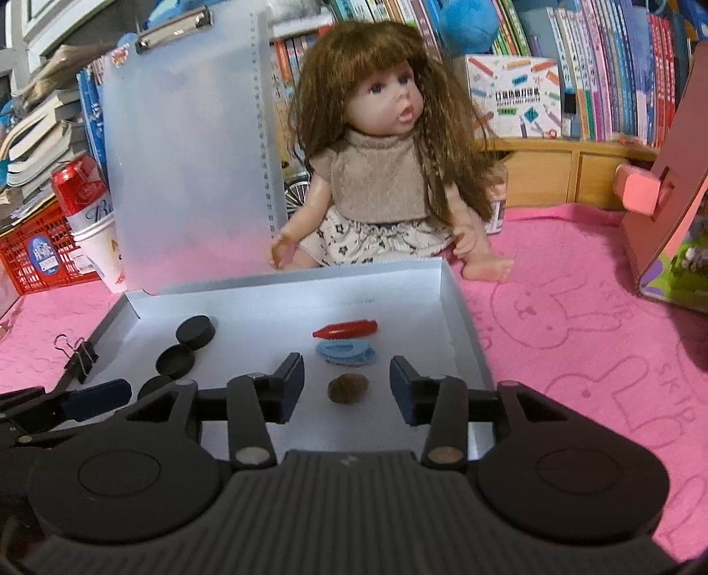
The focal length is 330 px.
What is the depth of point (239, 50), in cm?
25.9
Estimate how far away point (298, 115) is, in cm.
26.0
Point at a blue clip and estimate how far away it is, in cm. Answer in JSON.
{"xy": [345, 352], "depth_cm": 20.6}
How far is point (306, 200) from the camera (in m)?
0.302
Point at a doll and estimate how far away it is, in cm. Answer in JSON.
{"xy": [384, 122], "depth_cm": 23.2}
